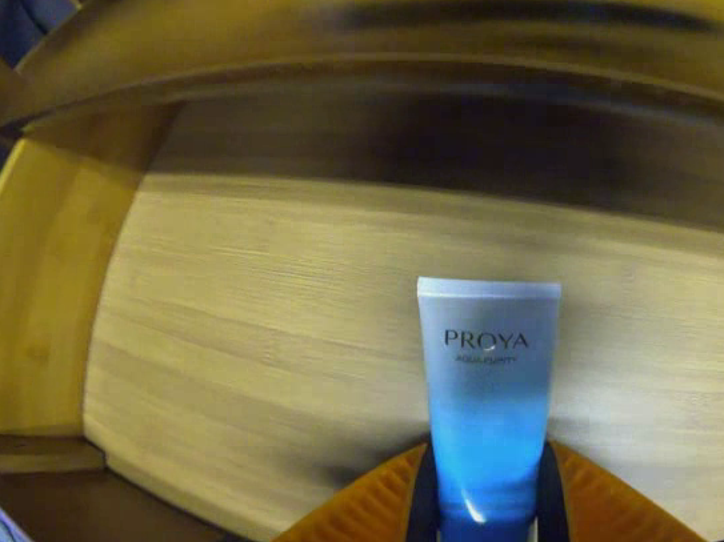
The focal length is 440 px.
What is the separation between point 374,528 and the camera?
0.284 feet

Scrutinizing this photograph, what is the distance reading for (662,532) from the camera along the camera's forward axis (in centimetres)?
6.3

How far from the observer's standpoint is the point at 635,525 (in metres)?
0.070

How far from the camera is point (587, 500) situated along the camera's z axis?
87 millimetres

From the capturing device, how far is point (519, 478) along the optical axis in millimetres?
108

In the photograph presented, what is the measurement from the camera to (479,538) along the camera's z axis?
4.23 inches
